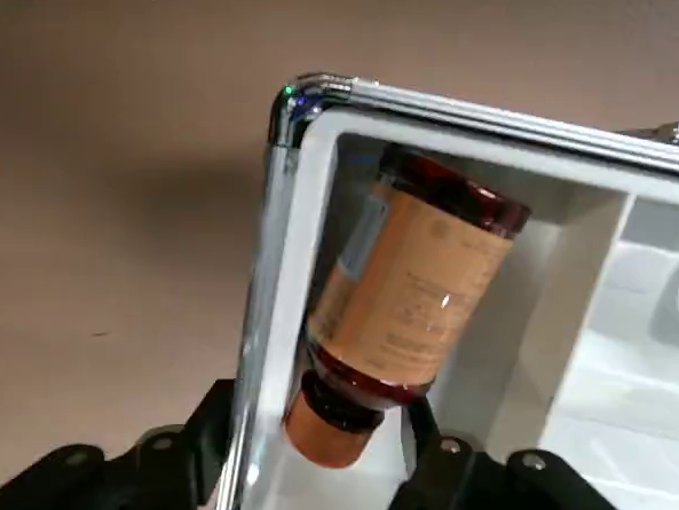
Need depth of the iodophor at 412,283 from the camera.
Approx. 4.4in
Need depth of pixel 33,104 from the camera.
Approx. 9.6in
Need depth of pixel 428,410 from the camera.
Approx. 4.8in
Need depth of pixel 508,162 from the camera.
Approx. 4.5in
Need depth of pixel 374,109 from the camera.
Approx. 4.5in
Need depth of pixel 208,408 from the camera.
Approx. 4.9in
